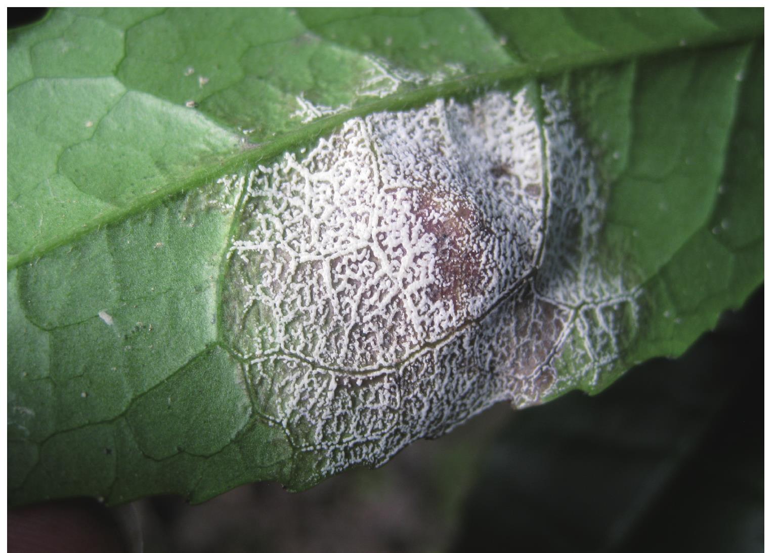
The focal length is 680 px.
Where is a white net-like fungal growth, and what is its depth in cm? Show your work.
Position in the image: (417, 274)
Endpoints: (246, 374), (591, 175)
Span in pixels = √((591 - 246)² + (374 - 175)²) = 398 px
Real span ≈ 3.0 cm
Depth = focal length × real span / span in pixels = 680 × 3.0 / 398 = 5.1 cm
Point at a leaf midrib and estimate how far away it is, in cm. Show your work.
Position in the image: (344, 117)
Endpoints: (7, 264), (752, 30)
Span in pixels = √((752 - 7)² + (264 - 30)²) = 781 px
Real span ≈ 6.0 cm
Depth = focal length × real span / span in pixels = 680 × 6.0 / 781 = 5.2 cm
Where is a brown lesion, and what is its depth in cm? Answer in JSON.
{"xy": [456, 245], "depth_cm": 5.1}
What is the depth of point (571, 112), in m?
0.057
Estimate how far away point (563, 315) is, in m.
0.057
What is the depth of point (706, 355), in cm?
7.5
